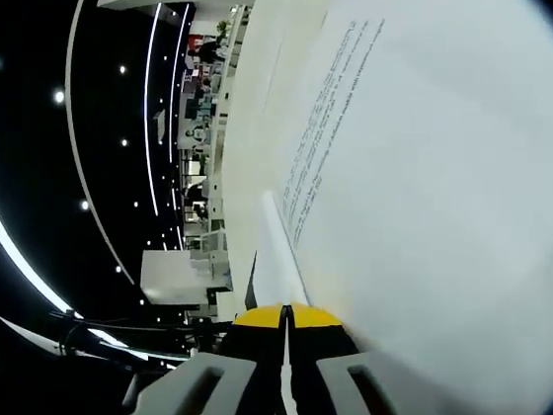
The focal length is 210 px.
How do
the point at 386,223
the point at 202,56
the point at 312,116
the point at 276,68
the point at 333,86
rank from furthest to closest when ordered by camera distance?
the point at 202,56
the point at 276,68
the point at 312,116
the point at 333,86
the point at 386,223

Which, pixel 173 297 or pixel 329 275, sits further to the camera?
pixel 173 297

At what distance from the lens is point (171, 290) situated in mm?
3772

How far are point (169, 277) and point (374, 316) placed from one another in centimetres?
468.6

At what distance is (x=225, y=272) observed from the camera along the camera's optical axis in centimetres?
389.5

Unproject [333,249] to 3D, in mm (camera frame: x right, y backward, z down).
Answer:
(25, -89, 19)

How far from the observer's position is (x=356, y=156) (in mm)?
73

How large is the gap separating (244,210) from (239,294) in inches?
8.72

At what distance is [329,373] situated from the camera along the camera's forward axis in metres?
0.05

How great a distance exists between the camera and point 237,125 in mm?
479

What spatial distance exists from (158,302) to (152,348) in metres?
4.88

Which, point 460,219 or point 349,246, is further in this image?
point 349,246

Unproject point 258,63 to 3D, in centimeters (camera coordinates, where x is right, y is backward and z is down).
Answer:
(-3.4, -29.9, -25.0)

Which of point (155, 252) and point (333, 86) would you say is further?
point (155, 252)

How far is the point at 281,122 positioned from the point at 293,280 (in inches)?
5.50

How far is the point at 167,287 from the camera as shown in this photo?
3.71m

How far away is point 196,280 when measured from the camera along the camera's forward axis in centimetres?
395.2

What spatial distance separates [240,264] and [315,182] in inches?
13.79

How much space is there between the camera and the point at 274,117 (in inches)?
8.25

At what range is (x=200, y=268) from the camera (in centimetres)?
375.2

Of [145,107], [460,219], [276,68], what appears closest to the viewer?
[460,219]

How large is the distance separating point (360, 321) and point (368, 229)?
37 millimetres

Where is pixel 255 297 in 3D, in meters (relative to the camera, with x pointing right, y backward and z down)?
(-0.032, -0.287, 0.133)
